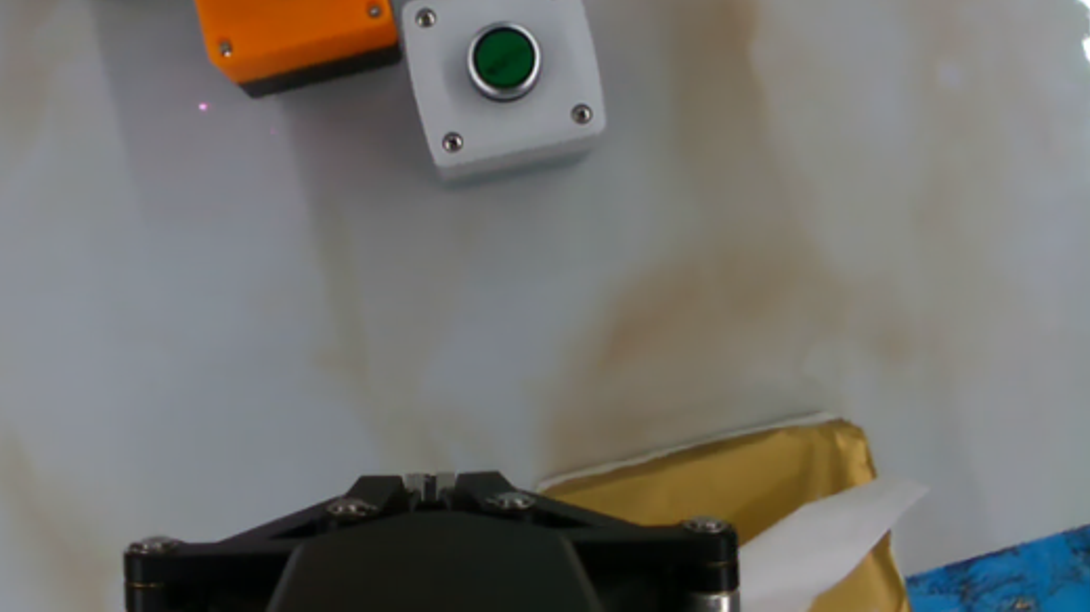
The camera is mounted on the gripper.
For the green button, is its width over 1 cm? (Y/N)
Y
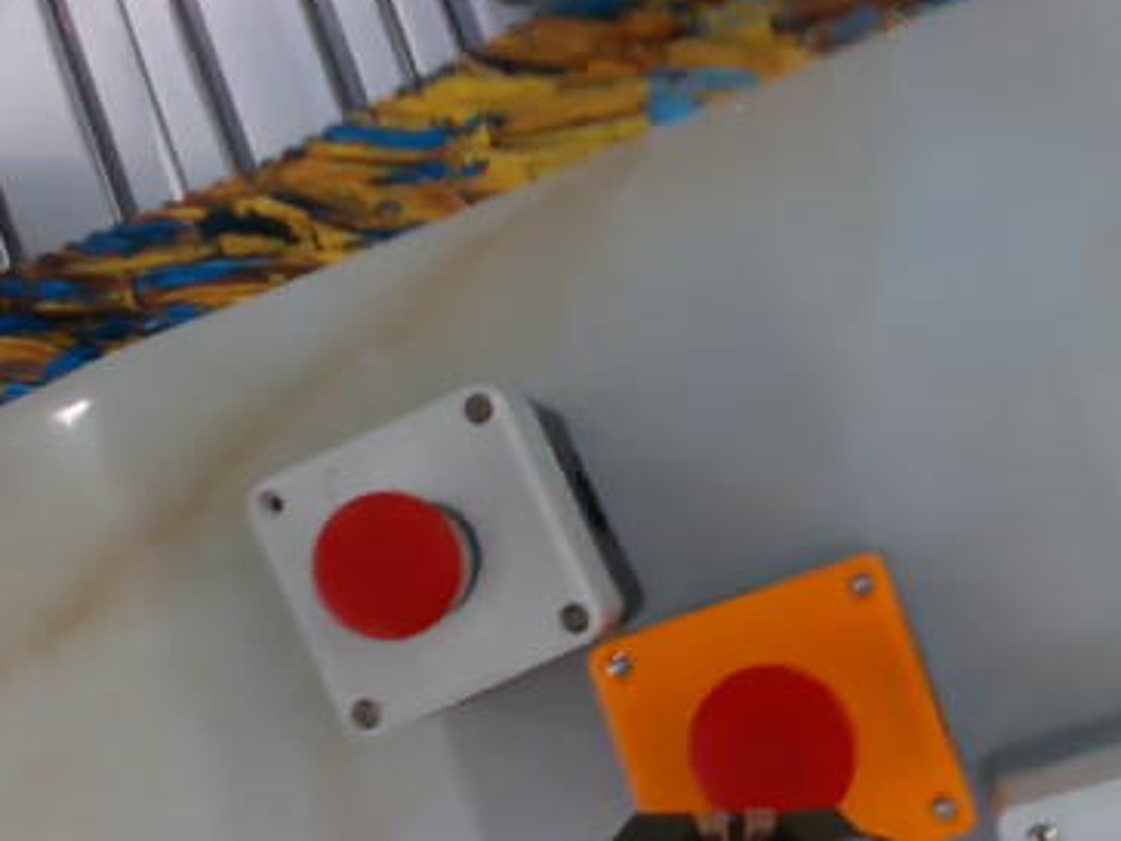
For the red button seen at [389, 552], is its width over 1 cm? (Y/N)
Y
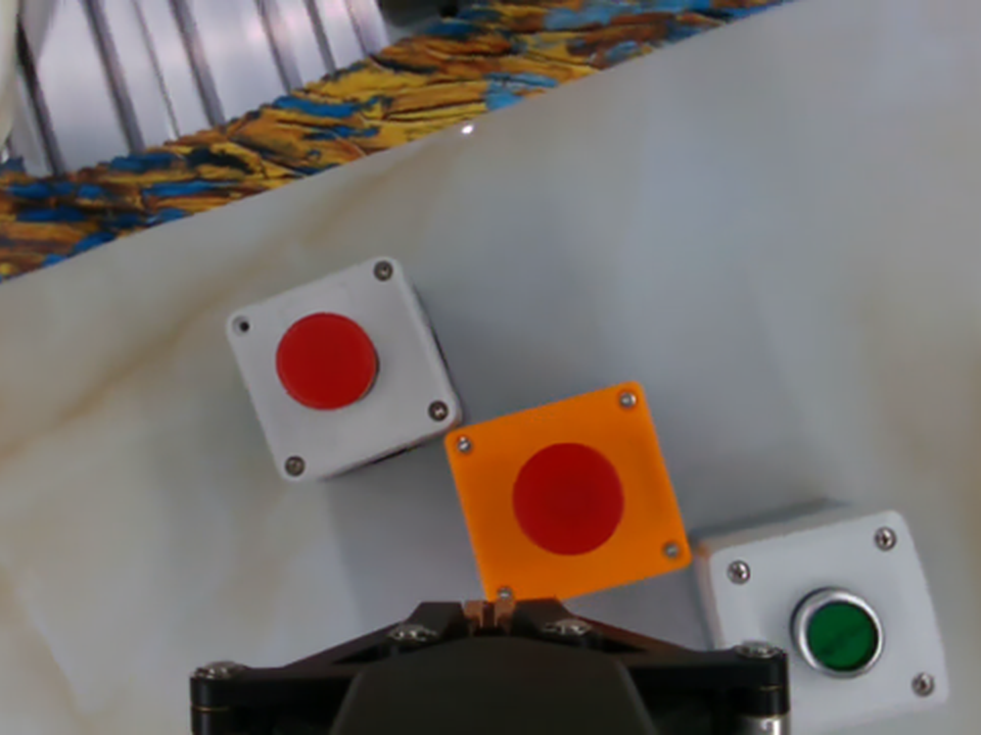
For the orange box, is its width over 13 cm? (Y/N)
N
